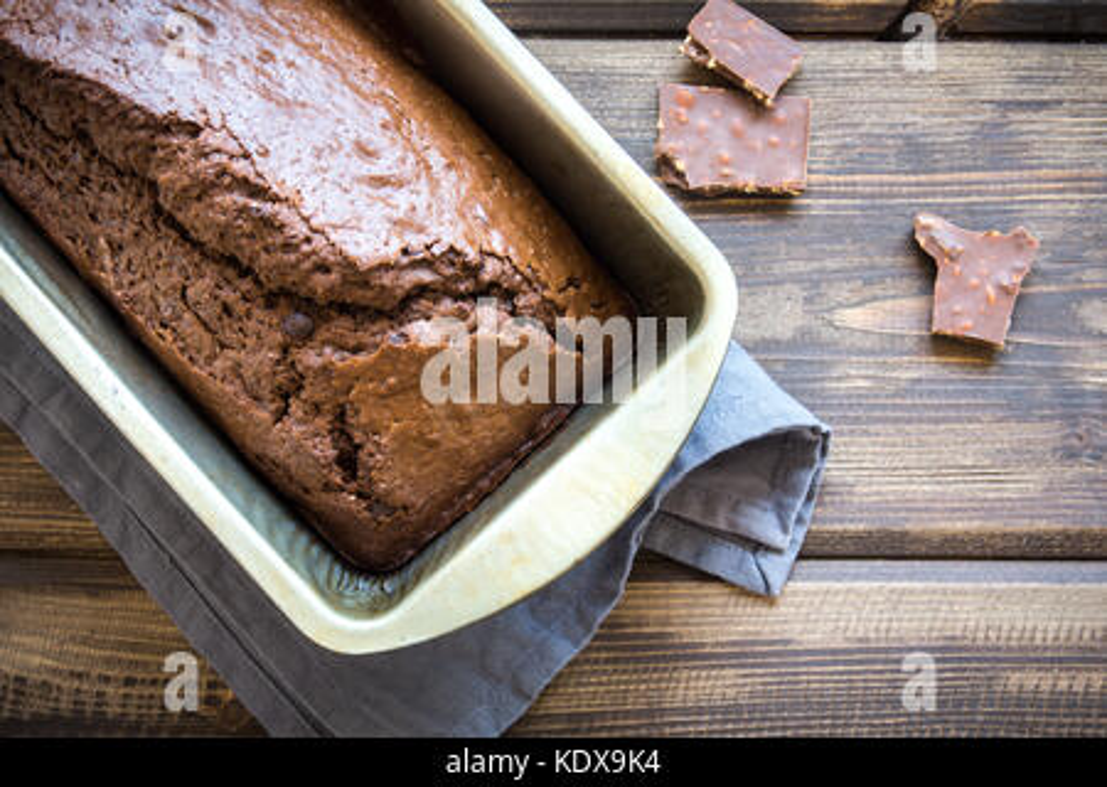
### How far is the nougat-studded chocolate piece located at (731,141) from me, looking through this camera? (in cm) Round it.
Close to 26 cm.

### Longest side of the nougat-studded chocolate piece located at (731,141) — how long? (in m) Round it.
It comes to about 0.04 m.

